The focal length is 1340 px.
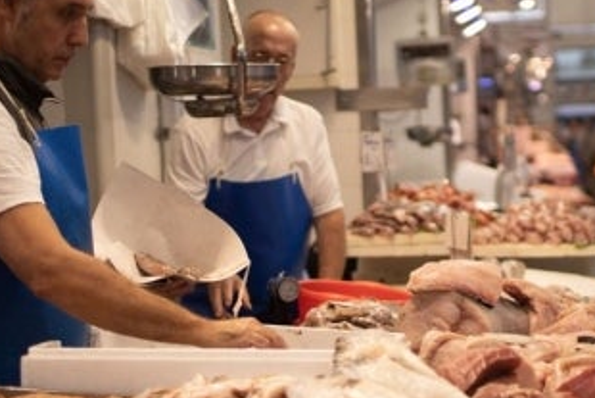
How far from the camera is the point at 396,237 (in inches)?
299

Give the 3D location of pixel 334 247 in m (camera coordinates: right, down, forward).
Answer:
(0.17, 0.22, 6.16)

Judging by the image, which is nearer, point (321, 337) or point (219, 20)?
point (321, 337)

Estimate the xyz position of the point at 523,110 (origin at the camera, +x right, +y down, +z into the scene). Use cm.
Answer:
(539, -211, 3199)

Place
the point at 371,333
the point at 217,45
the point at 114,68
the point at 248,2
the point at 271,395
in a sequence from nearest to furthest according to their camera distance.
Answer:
the point at 271,395 → the point at 371,333 → the point at 114,68 → the point at 217,45 → the point at 248,2

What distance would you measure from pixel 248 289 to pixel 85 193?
2033 millimetres

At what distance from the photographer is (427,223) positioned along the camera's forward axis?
7762mm

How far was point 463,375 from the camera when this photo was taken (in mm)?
2909

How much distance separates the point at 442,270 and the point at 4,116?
4.13ft

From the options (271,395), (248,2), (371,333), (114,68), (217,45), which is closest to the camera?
(271,395)

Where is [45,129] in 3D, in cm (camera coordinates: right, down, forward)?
(-71, -19, 378)

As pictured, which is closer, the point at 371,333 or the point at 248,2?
the point at 371,333

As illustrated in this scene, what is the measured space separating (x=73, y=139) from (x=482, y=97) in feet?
58.3

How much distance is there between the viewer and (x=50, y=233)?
3238 millimetres

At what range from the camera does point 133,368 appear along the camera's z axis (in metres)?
2.99

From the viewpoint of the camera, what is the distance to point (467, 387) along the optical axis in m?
2.89

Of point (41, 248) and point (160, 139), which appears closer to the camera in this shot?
point (41, 248)

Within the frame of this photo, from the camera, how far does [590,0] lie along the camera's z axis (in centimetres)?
4310

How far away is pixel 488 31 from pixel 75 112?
69.5 feet

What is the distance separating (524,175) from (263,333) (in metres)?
12.5

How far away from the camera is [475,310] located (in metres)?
3.69

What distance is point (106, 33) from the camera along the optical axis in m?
5.67

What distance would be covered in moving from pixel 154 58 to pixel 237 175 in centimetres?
63
